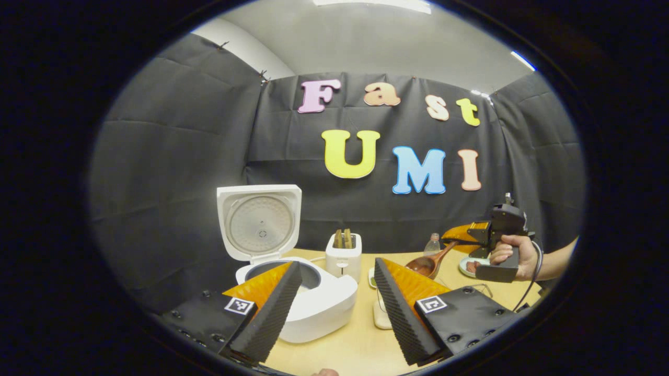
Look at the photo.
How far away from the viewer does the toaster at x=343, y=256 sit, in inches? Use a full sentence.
The camera is separated from the toaster at x=343, y=256 by 22.3 in.
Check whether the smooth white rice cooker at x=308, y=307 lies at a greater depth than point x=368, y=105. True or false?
False
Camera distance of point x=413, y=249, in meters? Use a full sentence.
Point x=413, y=249 sits 0.966 m from the camera.
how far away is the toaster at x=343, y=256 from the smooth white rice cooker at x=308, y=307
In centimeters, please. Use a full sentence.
In the real scene, the smooth white rice cooker at x=308, y=307 and the toaster at x=343, y=256 are separated by 34.0 cm, point to point.
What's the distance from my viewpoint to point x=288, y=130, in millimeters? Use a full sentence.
Measured from the camera, point x=288, y=130 is 1010 mm away.
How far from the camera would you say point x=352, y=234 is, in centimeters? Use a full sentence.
The distance from the camera to point x=352, y=234 is 77.0 cm.
